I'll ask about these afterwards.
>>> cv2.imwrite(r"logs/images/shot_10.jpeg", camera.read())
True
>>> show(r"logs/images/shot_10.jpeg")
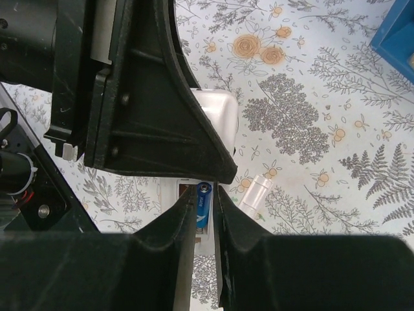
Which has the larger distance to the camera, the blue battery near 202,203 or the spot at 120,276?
the blue battery near 202,203
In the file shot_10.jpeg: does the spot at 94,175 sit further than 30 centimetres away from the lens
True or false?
true
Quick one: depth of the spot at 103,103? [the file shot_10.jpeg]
11.3 centimetres
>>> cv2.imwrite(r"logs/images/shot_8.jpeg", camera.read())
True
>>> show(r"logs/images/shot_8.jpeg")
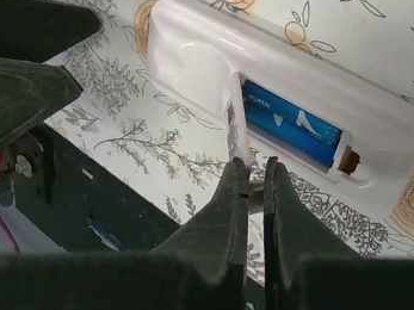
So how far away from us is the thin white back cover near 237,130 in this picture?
15.7 centimetres
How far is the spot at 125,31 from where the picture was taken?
25.4 centimetres
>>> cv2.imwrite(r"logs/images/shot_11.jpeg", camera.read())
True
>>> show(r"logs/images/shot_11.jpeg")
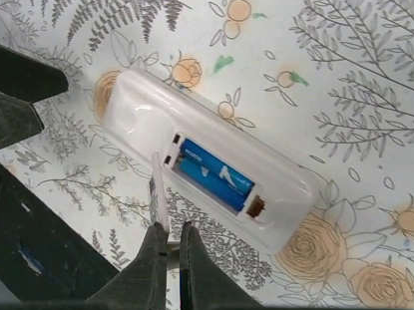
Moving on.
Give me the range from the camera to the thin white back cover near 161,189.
16.0 centimetres
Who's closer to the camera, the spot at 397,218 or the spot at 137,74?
the spot at 397,218
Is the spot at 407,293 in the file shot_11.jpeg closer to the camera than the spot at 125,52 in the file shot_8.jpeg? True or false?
true
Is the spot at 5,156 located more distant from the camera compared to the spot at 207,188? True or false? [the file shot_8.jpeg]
true
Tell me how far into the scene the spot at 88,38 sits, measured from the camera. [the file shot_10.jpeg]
10.6 centimetres
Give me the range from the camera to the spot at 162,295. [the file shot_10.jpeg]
5.7 centimetres
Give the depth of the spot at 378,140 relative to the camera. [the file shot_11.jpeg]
18.5 centimetres
